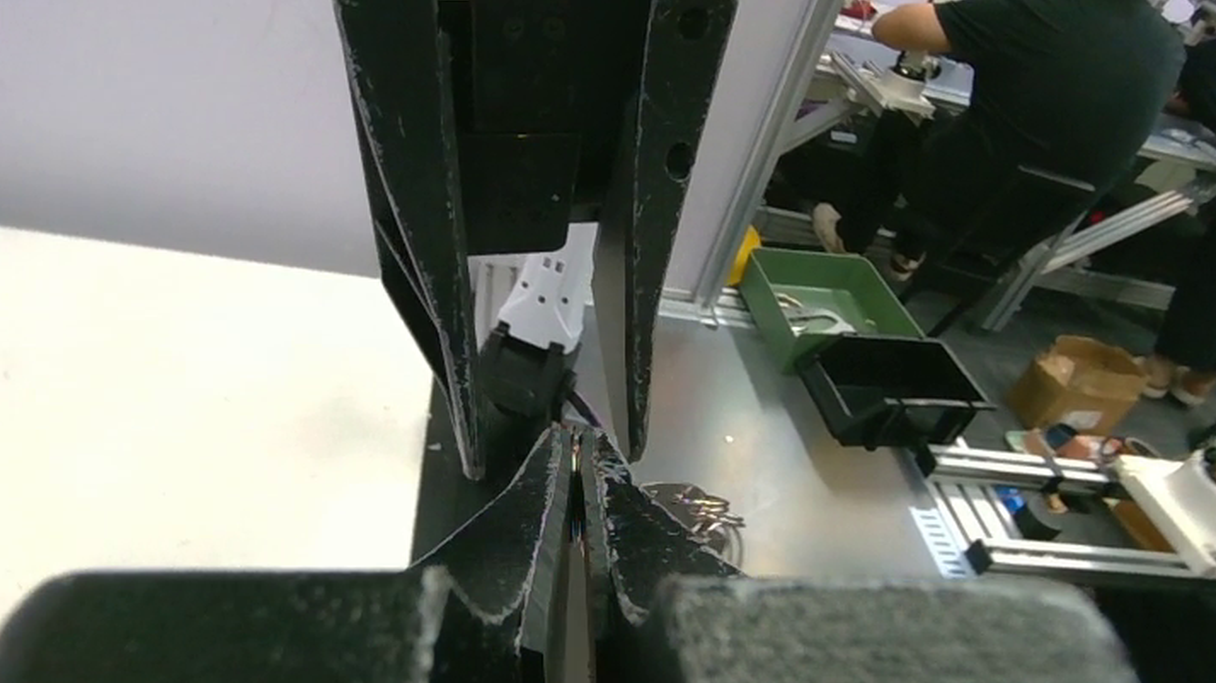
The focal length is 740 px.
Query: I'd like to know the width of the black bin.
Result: About 18.9 cm.
